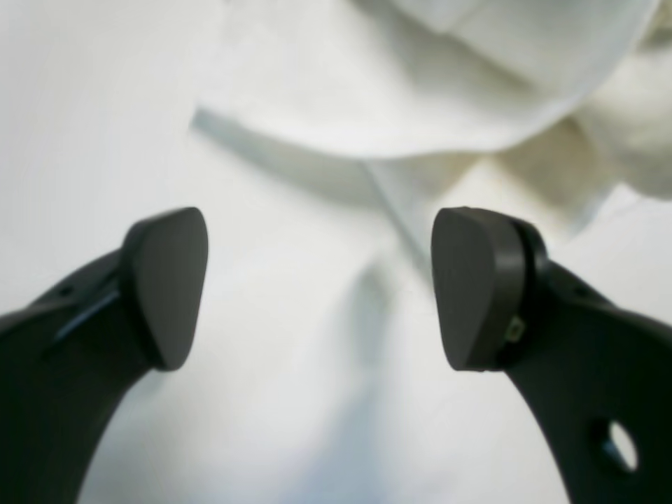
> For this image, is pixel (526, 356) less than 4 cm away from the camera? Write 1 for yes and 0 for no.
0
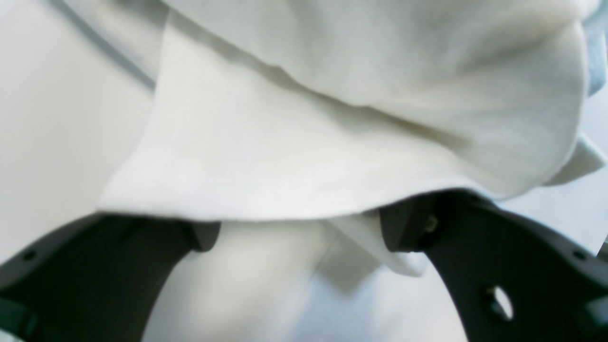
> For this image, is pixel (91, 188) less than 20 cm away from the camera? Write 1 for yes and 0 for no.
1
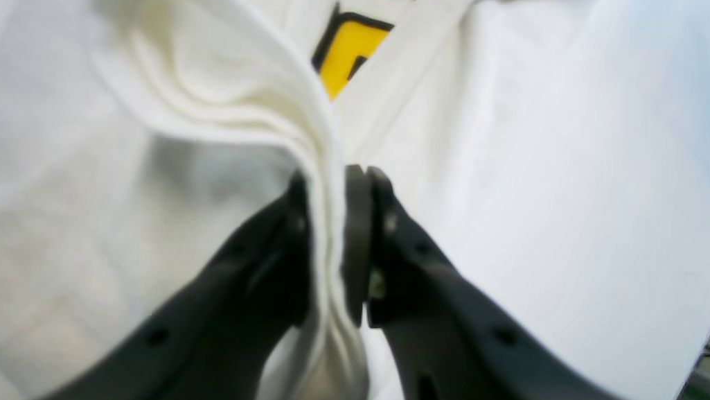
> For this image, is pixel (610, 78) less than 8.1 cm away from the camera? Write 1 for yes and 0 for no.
0
